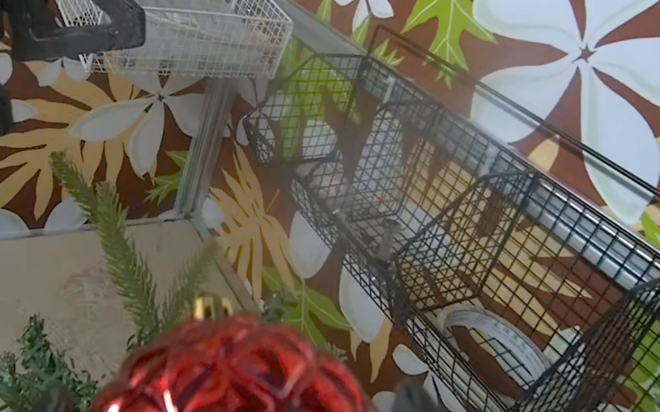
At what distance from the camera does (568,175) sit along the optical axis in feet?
1.656

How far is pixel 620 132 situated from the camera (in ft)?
1.542

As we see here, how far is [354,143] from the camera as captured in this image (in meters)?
0.679

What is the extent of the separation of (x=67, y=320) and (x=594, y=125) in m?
0.610

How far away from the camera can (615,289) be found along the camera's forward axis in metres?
0.494

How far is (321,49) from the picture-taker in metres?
0.665

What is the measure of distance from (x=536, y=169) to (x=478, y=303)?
0.153 metres

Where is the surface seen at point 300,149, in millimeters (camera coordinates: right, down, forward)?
(-45, -76, 759)

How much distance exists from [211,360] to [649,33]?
0.462m

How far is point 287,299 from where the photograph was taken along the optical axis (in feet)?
2.666

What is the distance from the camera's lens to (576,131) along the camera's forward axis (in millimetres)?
495

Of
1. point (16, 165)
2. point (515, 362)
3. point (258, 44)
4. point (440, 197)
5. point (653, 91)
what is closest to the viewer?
point (653, 91)

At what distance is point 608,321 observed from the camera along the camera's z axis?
1.640 ft

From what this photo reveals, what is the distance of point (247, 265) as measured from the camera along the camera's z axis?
886 millimetres

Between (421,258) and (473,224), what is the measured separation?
0.077 m

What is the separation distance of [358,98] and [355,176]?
0.293ft

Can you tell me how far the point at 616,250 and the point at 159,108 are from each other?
635 mm

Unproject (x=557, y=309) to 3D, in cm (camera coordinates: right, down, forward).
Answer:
(18.6, 7.6, 53.2)

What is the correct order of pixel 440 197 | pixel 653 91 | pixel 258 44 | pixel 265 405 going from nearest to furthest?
pixel 265 405 → pixel 653 91 → pixel 440 197 → pixel 258 44

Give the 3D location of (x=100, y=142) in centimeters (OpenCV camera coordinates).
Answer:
(-35.9, -9.1, 80.2)

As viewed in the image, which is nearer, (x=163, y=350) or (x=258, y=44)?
(x=163, y=350)

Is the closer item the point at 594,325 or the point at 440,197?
the point at 594,325

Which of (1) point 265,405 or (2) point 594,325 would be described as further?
(2) point 594,325
